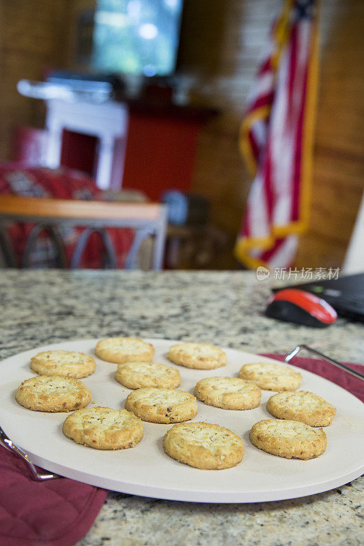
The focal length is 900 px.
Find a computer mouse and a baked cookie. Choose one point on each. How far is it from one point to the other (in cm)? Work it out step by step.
Computer mouse: at (300, 308), depth ≈ 109.9 cm
Baked cookie: at (203, 446), depth ≈ 74.3 cm
Offset across the image ≈ 16.2 cm
Depth offset = 109.9 − 74.3 = 35.6 cm
Total distance = √(offset across the image² + depth offset²) = √(16.2² + 35.6²) = 39.1 cm
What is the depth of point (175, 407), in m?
0.787
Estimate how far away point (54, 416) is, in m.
0.771
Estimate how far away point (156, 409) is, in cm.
78.2
